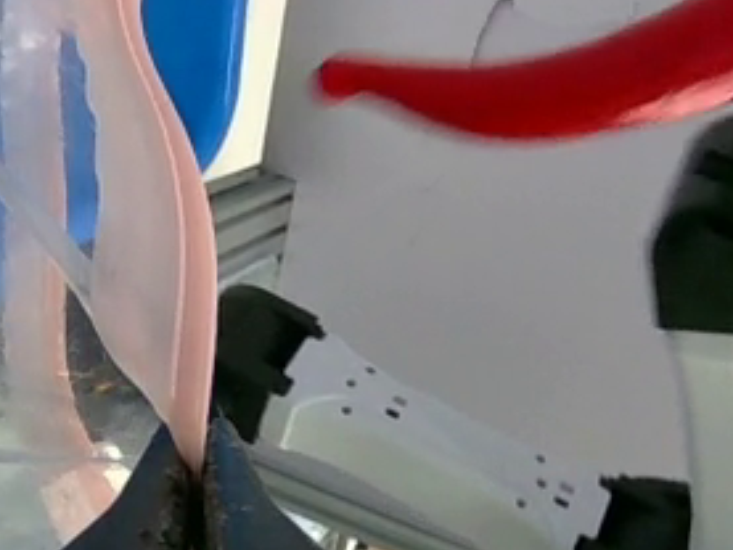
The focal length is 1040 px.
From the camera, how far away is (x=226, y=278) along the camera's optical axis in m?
0.86

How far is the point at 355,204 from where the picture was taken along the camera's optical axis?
0.92 meters

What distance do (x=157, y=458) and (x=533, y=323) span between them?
786mm

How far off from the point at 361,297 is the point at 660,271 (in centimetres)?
52.6

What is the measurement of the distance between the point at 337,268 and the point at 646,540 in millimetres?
437

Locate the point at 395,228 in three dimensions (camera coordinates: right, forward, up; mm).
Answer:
(22, 913, 42)

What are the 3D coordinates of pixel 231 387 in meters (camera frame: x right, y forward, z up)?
(-0.080, 0.598, -0.064)

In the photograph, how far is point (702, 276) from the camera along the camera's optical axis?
1.374 feet

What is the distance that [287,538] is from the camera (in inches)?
3.88

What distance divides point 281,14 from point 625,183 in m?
0.30

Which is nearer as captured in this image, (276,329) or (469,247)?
(276,329)

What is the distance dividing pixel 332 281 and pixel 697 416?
510 millimetres

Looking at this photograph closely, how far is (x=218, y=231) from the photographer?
821 mm

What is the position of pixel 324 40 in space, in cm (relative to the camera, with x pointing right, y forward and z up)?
(-3.8, 88.7, 20.0)

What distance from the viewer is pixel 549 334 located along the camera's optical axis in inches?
35.10

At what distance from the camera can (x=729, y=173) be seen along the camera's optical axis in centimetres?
40.2

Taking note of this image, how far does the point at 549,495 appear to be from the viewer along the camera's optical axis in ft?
1.92

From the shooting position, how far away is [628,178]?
83.6 centimetres

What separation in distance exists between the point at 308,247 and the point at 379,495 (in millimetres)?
242
